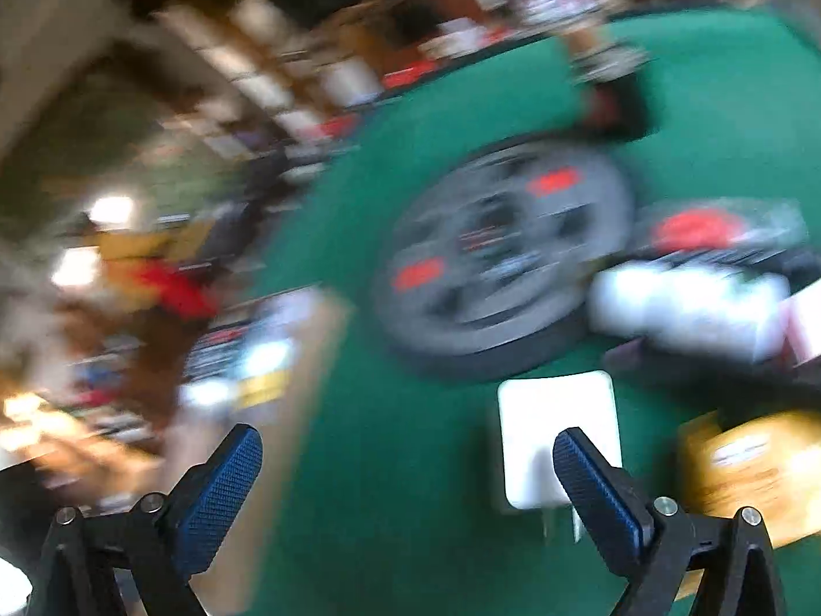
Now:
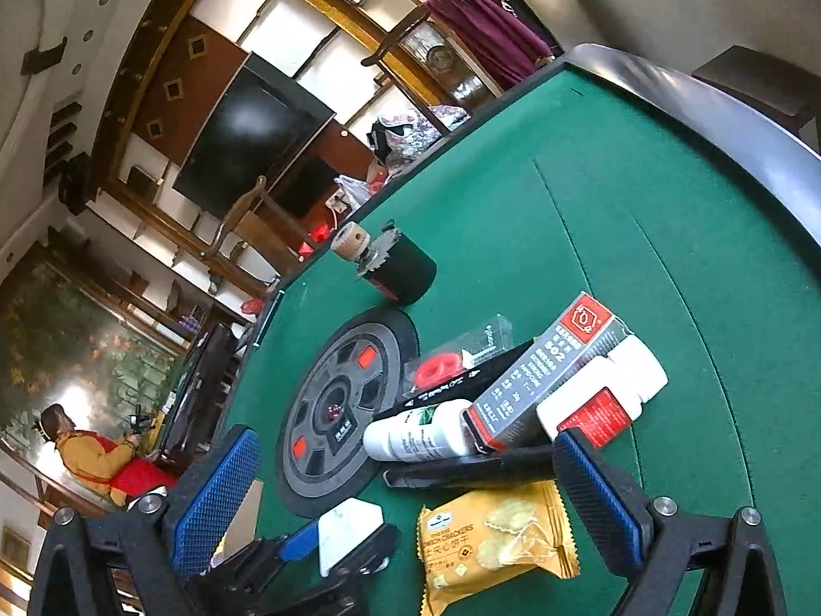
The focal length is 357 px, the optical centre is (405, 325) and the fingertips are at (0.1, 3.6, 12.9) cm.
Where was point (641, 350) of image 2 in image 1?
out of view
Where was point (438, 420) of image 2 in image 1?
[753, 301]
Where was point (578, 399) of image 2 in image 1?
out of view
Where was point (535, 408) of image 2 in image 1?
out of view
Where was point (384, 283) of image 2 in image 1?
[612, 99]
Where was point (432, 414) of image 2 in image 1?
[746, 289]
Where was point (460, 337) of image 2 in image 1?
[722, 201]
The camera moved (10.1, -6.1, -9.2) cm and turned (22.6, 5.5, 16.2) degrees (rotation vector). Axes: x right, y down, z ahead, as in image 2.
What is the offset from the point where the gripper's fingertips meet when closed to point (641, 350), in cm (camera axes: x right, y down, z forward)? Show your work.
In image 1: out of view, so can't triangulate
Estimated depth ≈ 12.4 cm
Right of the camera ≈ 9.8 cm
Down from the camera ≈ 1.1 cm
From the fingertips = (right, down, depth) - fingertips = (9.8, 1.1, 12.4) - (0.1, 3.6, 12.9) = (9.7, -2.5, -0.5) cm
Between the fingers? no
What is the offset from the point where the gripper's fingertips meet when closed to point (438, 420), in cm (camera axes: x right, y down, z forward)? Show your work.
In image 1: (753, 301)
Lens distortion: too large to triangulate
Estimated depth ≈ 18.7 cm
Right of the camera = (x - centre x) * depth / focal length = (438 - 405) * 18.7 / 357 = 1.7 cm
Down from the camera = (y - centre y) * depth / focal length = (420 - 325) * 18.7 / 357 = 5.0 cm
From the fingertips = (right, down, depth) - fingertips = (1.7, 5.0, 18.7) - (0.1, 3.6, 12.9) = (1.6, 1.4, 5.8) cm
Between the fingers? no
